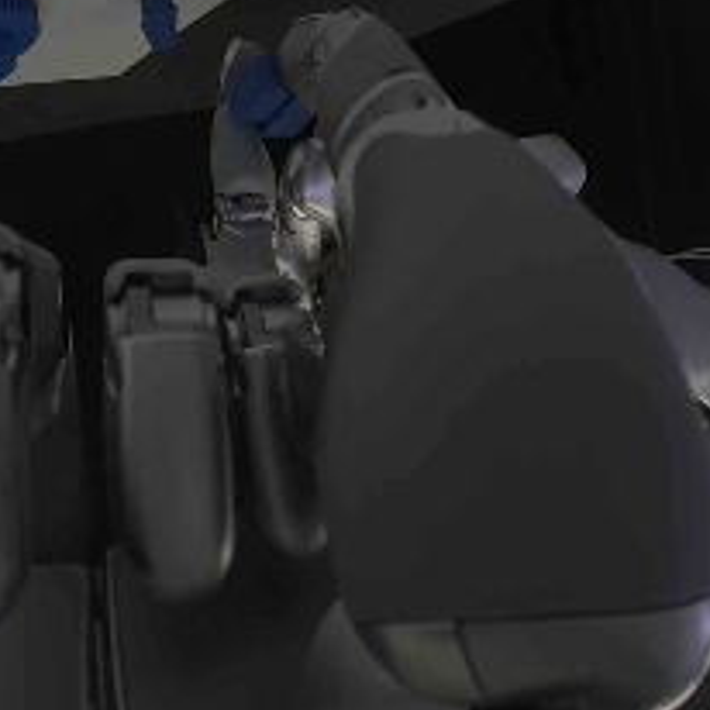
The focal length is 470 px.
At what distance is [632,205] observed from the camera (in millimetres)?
1079

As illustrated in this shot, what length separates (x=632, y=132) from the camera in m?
1.036

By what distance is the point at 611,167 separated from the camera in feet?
3.532

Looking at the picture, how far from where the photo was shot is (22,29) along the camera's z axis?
14.1 centimetres

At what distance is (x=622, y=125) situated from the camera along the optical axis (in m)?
1.041

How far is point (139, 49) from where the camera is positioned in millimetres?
263
